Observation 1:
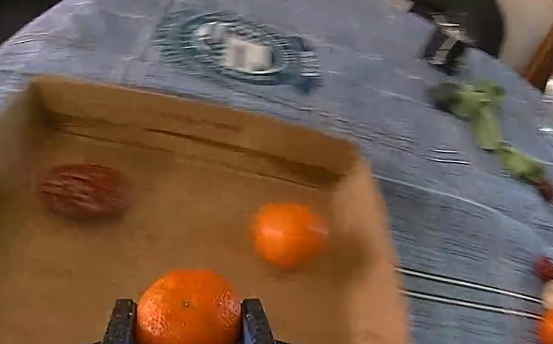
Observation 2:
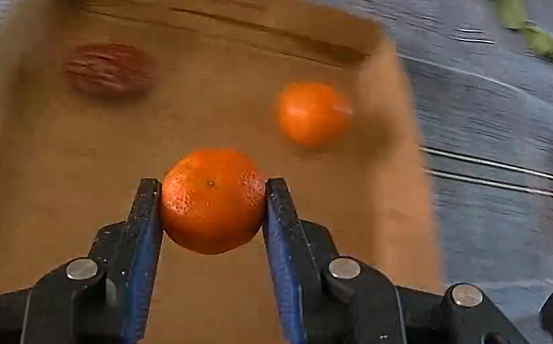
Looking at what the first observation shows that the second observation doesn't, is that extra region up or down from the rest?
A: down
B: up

B: up

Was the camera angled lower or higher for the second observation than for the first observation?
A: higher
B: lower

B: lower

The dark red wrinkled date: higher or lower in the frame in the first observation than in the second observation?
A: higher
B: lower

B: lower

